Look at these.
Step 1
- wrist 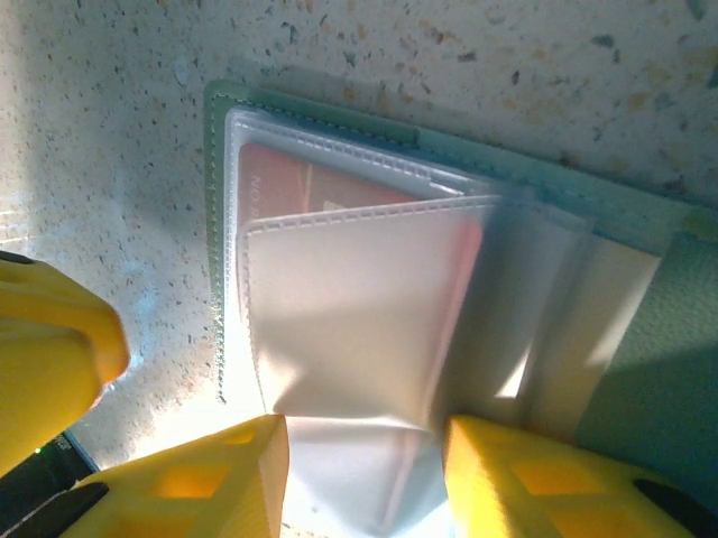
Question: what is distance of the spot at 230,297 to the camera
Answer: 13.7 centimeters

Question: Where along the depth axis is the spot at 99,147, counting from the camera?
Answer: 17.2 centimeters

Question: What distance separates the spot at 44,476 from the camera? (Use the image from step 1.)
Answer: 34.2 centimeters

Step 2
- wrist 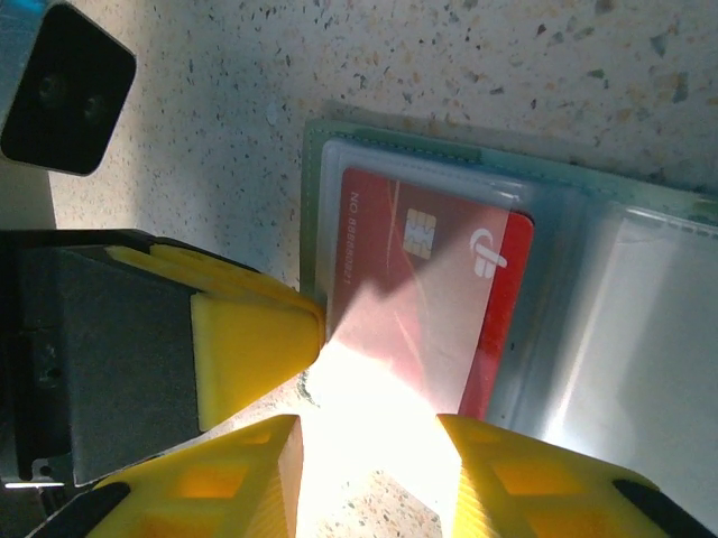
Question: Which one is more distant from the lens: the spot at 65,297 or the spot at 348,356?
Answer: the spot at 348,356

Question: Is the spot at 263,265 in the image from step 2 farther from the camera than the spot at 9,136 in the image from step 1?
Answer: no

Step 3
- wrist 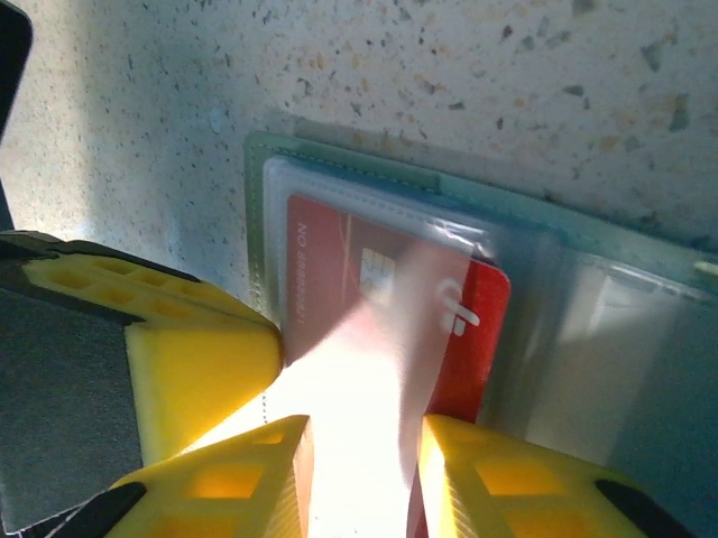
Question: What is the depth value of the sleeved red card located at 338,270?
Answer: 10.1 centimeters

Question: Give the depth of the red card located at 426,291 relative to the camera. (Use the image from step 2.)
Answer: 10.9 centimeters

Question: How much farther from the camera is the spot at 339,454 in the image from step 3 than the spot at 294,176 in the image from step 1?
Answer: 2.4 centimeters

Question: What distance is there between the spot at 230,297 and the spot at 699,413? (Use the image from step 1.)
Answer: 11.7 centimeters

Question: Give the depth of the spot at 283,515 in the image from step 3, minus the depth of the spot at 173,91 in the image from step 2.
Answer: -14.7 centimeters

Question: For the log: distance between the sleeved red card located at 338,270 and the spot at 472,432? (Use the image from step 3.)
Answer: 4.4 centimeters

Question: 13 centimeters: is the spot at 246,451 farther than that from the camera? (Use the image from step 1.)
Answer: no

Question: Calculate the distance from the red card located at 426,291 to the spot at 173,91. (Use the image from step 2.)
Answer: 17.3 centimeters

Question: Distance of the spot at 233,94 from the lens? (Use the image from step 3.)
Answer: 12.8 centimeters

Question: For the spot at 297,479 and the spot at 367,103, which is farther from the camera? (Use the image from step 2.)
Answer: the spot at 367,103

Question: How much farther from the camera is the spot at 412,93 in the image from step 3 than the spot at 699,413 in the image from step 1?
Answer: 2.3 centimeters

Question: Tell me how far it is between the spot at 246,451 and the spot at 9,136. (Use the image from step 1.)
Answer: 26.2 centimeters

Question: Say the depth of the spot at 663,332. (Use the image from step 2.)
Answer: 7.9 centimeters

